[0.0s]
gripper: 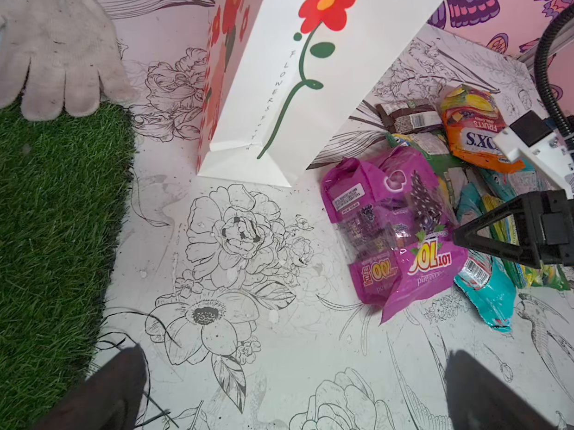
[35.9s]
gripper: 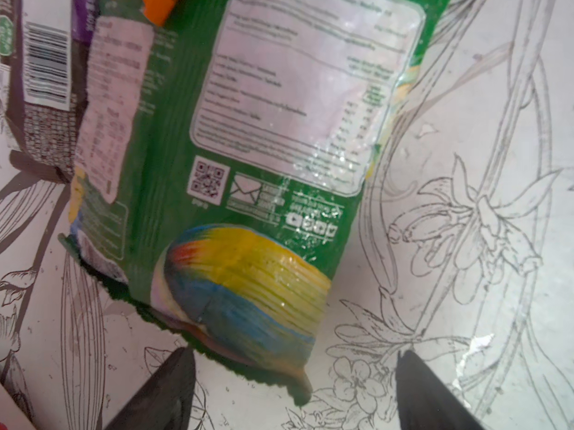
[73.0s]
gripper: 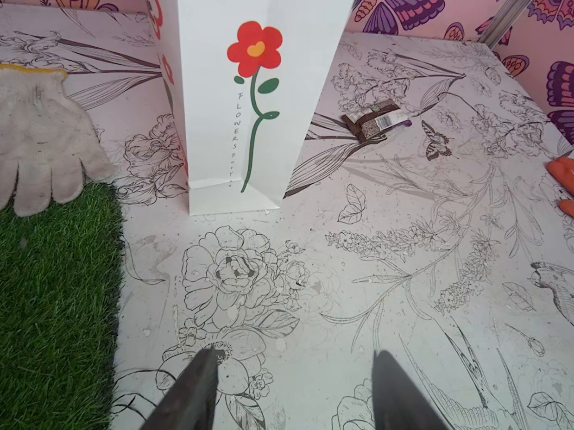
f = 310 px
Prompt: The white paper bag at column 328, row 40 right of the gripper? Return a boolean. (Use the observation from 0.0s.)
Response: true

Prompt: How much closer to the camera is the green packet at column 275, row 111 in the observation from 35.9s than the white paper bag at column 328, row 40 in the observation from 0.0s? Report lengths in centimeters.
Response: 11.7 centimeters

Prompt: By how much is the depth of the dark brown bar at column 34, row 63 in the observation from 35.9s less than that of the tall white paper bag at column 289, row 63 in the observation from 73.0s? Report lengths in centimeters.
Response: 9.9 centimeters

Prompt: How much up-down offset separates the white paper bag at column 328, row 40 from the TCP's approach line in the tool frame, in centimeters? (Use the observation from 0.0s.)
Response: up: 7.8 centimeters

